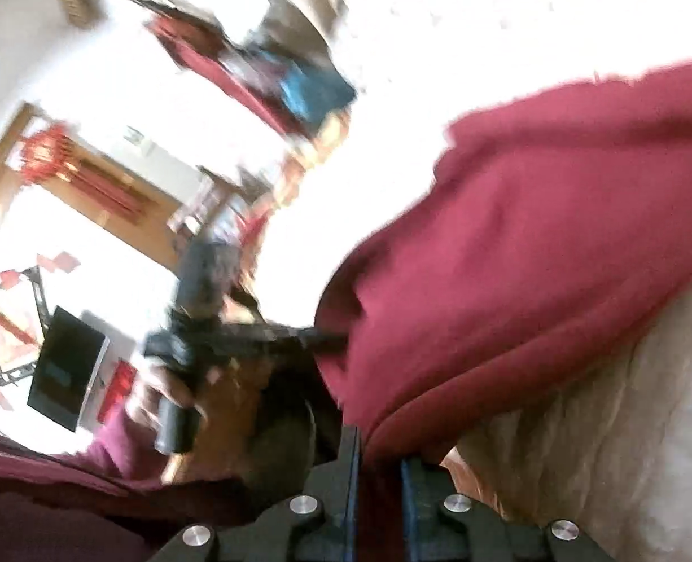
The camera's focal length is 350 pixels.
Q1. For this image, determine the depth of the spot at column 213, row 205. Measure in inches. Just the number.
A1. 59.0

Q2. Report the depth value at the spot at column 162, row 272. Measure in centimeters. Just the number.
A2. 177.1

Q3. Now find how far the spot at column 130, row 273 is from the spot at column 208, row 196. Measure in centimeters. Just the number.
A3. 68.3

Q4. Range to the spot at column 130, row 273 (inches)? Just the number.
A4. 67.0

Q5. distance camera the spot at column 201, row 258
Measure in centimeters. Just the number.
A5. 25.7

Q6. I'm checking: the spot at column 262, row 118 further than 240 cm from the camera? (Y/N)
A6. N

